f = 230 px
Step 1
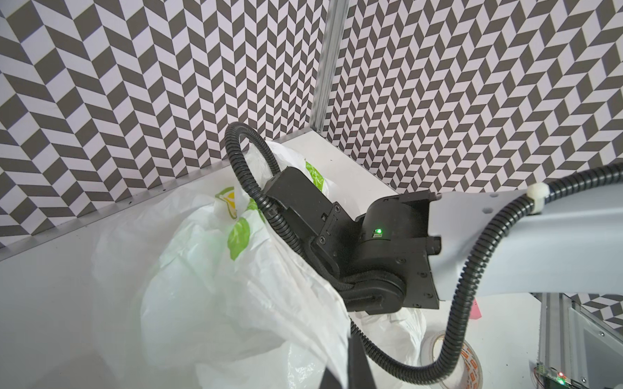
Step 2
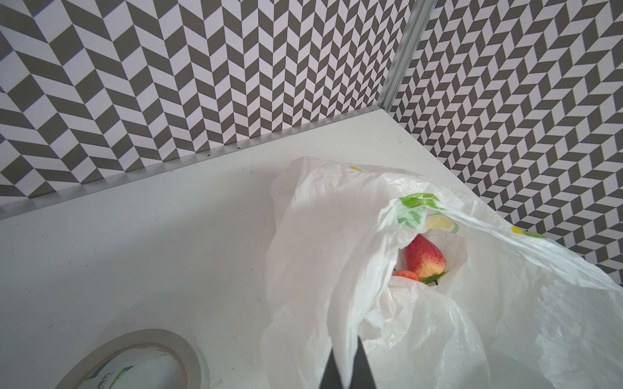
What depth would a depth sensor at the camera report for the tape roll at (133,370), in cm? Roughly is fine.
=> around 24cm
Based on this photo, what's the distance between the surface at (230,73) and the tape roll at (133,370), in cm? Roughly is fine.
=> around 36cm
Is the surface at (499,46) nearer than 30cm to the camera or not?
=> no
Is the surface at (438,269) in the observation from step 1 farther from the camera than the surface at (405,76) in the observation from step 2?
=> no
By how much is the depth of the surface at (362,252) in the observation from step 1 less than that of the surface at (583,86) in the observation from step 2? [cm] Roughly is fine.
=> 20cm
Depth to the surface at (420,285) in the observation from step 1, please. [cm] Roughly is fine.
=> around 15cm
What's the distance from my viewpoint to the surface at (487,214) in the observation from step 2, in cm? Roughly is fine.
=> around 21cm
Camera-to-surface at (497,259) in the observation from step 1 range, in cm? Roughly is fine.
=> around 12cm
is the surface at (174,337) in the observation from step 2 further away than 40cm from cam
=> no
